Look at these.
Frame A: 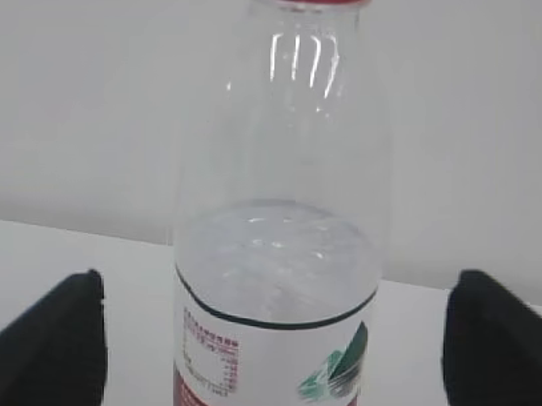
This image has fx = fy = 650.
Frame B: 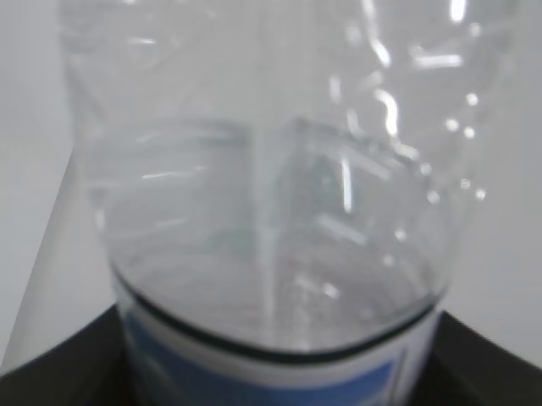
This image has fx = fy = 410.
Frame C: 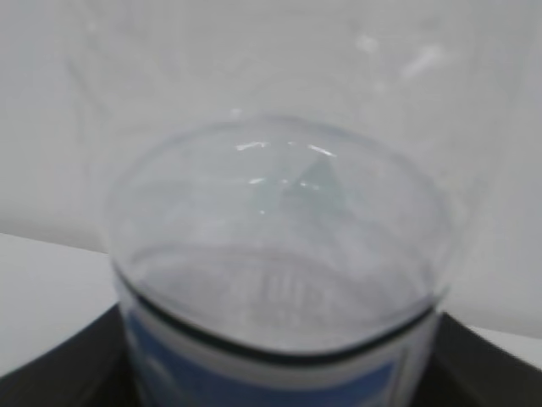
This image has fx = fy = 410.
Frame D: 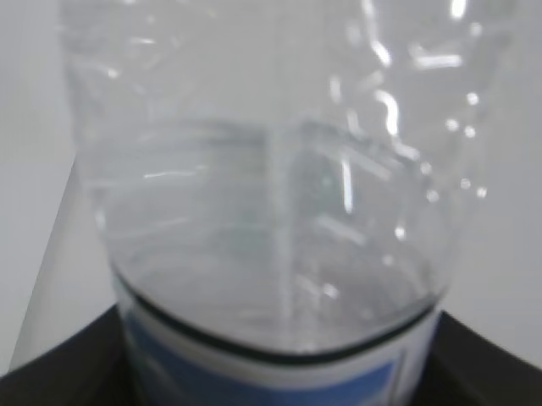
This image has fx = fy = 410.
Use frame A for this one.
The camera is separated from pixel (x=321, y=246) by 7.0 inches.
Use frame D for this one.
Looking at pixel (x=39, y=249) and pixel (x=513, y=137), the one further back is pixel (x=39, y=249).
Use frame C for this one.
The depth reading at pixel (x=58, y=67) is 10.7 inches.
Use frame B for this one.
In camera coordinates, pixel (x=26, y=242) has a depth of 16.5 inches.
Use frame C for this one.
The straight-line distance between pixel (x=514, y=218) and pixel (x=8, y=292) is 12.6 inches.
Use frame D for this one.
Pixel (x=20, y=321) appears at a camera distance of 16.1 inches.
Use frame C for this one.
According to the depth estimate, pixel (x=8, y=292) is 10.2 inches from the camera.
